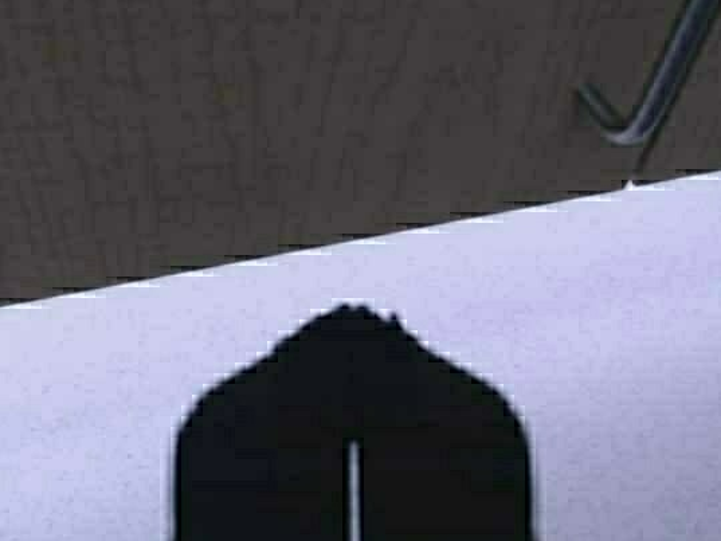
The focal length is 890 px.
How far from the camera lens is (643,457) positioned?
22.98 inches

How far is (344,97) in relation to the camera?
0.740 feet

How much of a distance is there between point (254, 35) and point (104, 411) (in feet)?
1.351

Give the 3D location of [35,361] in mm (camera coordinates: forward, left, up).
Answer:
(585, 214, -60)

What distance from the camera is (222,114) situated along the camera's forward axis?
0.216 m

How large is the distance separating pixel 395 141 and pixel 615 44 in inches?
2.60

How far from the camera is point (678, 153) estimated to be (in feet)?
0.971

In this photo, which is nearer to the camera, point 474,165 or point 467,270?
point 474,165

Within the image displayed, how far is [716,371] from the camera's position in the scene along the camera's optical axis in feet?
2.103

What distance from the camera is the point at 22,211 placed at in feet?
0.709

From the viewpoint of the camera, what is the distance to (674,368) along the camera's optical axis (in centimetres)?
63.9

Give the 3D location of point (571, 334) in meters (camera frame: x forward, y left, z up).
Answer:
(0.650, -0.154, -0.047)

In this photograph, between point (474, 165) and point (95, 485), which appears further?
point (95, 485)

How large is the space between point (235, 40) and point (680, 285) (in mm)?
570

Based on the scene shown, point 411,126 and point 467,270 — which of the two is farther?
point 467,270

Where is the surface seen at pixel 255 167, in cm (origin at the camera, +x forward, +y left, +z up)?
(23.3, 2.7, 2.7)

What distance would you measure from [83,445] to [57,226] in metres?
0.357

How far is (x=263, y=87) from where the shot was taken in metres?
0.215

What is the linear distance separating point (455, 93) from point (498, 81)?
0.013 metres

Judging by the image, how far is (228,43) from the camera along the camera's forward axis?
0.672ft

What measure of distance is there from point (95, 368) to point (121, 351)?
2.1 cm
